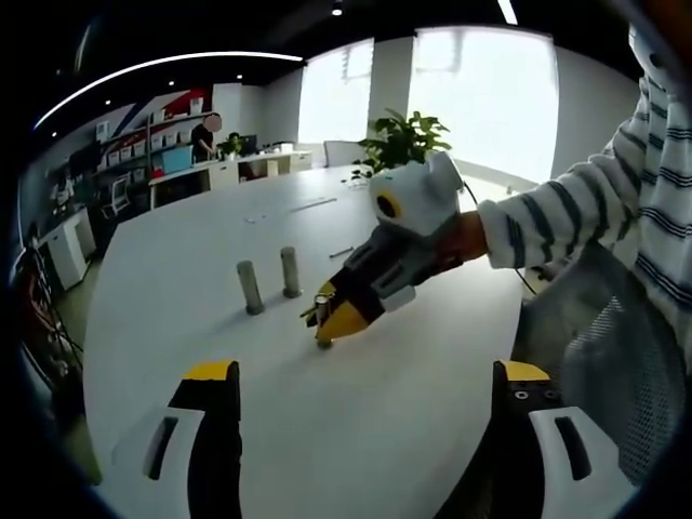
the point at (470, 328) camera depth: 25.8 cm
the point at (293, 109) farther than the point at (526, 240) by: 341.6 cm
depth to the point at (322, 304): 19.6 cm
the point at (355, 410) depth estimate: 16.8 cm
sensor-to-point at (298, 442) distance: 13.5 cm
